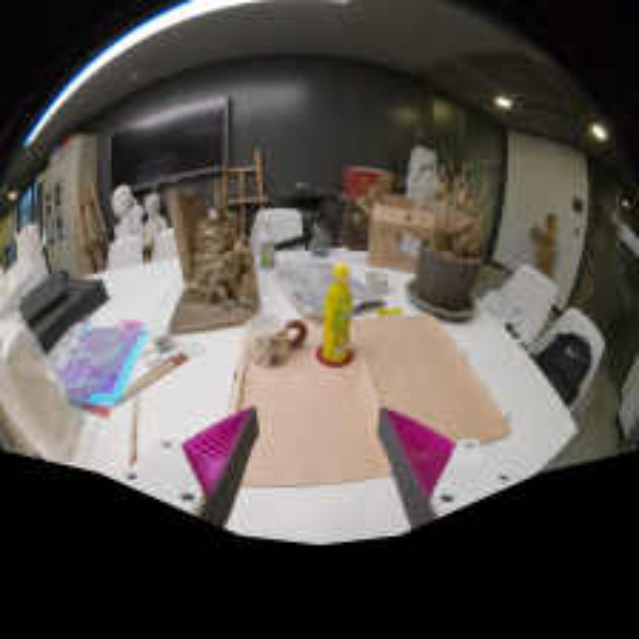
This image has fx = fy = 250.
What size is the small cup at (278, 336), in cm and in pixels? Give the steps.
Real span ≈ 10.6 cm
Endpoints: (278, 318), (278, 363)
Apparent span = 363 − 318 = 45 px
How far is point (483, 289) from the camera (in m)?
2.755
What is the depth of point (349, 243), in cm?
214.5
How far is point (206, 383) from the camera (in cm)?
50.2
